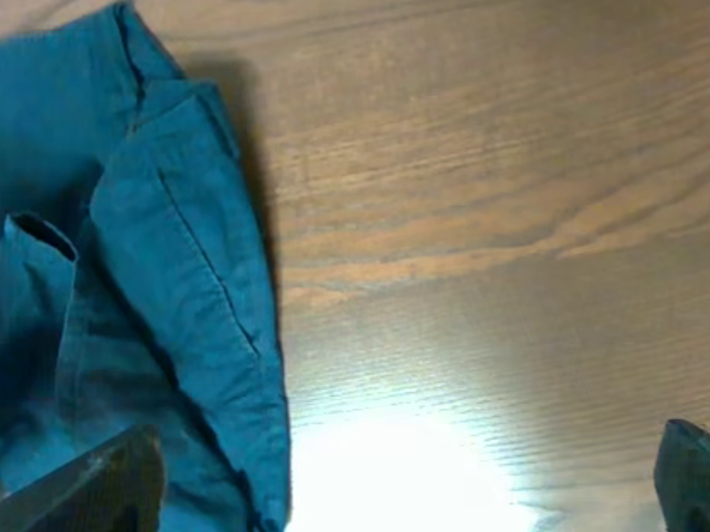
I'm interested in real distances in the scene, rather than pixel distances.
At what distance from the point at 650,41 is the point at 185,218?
351mm

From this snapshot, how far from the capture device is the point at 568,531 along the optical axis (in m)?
0.38

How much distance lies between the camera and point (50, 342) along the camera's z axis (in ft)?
1.33

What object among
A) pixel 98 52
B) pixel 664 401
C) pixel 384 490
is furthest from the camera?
pixel 98 52

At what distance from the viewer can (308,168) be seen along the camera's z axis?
0.42m

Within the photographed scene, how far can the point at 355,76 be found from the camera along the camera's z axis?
415 mm

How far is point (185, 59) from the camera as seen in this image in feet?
1.45

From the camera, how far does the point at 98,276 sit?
1.326 ft

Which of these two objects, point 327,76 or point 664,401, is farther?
point 327,76

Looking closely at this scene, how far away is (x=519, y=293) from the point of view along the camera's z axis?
0.39m

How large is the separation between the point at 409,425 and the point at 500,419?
0.07m

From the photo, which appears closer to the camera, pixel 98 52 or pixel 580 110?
pixel 580 110

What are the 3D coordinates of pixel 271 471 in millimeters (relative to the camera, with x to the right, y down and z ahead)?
(-61, 153, 421)

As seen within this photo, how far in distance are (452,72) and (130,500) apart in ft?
1.23

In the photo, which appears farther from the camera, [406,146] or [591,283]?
[406,146]

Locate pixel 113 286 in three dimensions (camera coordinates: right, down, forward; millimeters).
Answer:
(-171, 15, 413)

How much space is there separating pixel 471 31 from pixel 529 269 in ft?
0.59

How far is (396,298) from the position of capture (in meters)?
0.41

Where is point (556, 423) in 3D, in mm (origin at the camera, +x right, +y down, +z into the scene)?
(145, 112, 385)

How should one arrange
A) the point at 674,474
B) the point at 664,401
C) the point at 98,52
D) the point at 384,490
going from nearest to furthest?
the point at 674,474 < the point at 664,401 < the point at 384,490 < the point at 98,52

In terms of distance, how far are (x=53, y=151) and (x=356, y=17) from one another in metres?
0.26

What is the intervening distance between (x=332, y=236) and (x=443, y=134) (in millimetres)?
111

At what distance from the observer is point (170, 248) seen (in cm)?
40.7
